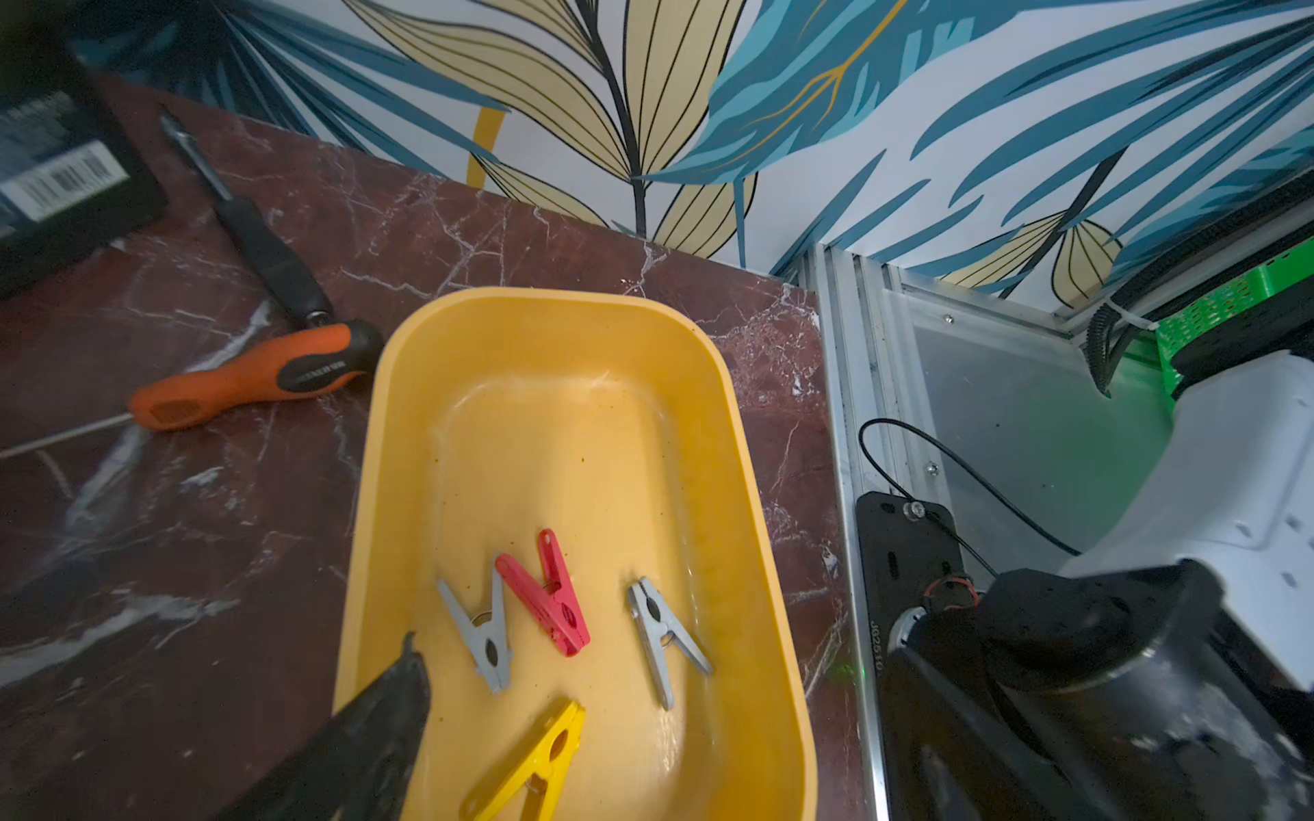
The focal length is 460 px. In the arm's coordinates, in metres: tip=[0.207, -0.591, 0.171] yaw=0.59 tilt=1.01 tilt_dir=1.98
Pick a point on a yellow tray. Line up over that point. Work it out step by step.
Yellow tray: pixel (540, 298)
Going straight down, the gripper lands at: (570, 680)
Error right in the picture ≈ -0.037 m
Error up in the picture ≈ 0.157 m
Picture right, in the arm's axes = (cos(yaw), sin(yaw)) = (cos(0.59), sin(0.59)) = (0.831, 0.556)
Picture up, in the arm's axes = (-sin(yaw), cos(yaw)) = (-0.556, 0.831)
Move = error right × picture right + error up × picture up = -0.037 × (0.831, 0.556) + 0.157 × (-0.556, 0.831) = (-0.118, 0.110) m
New position = tip + move = (0.207, -0.591) + (-0.118, 0.110) = (0.089, -0.481) m
Length of the move = √((-0.118)² + 0.110²) = 0.161 m
Already lined up (within 0.02 m)? 0.161 ≥ 0.02, so no
